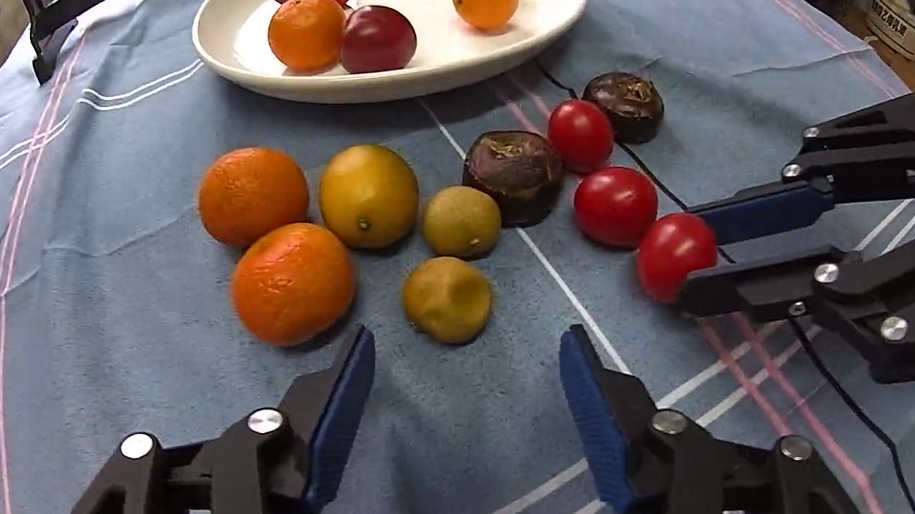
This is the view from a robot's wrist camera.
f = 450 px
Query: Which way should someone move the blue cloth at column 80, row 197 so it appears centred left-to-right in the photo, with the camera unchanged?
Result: Right
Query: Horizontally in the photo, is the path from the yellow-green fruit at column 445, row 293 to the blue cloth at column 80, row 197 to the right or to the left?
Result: Left
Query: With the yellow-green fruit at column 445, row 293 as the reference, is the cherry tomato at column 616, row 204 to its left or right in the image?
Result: Right
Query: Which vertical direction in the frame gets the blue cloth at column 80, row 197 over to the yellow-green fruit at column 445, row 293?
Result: Down
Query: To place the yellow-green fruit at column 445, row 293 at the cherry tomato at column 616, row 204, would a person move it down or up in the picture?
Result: Up
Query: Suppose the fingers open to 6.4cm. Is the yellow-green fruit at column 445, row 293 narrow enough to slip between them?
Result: Yes
